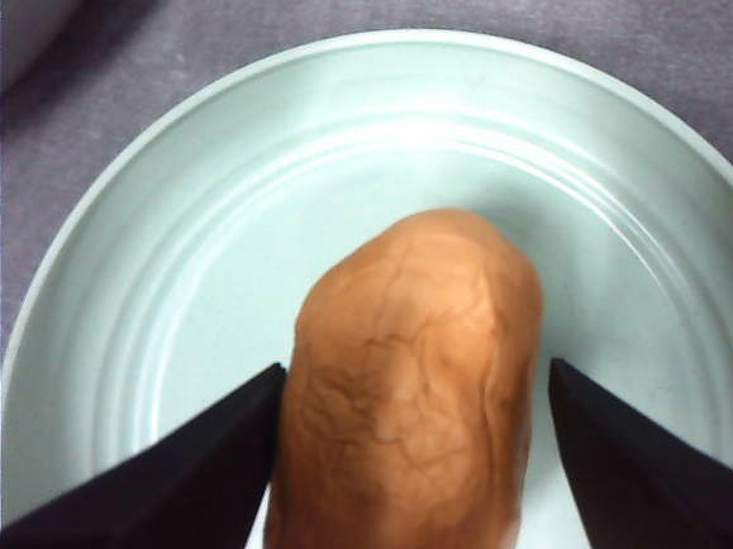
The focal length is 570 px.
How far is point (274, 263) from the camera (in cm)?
16.6
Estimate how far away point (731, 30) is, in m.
0.16
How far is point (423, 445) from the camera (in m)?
0.10
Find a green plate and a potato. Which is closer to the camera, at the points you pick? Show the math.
Green plate: at (175, 276), depth: about 16.6 cm
Potato: at (403, 434), depth: about 9.8 cm
Depths: 9.8 < 16.6
Closer: potato
